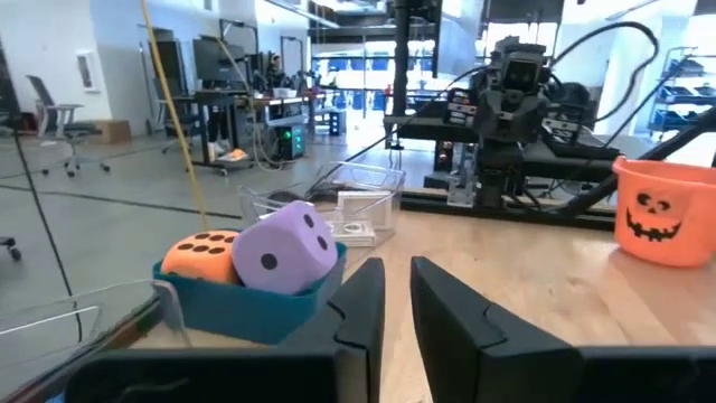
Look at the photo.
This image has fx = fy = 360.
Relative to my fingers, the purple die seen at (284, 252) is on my left.
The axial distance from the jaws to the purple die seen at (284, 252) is 21 cm.
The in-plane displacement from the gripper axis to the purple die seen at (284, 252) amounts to 8 cm to the left and 10 cm down.
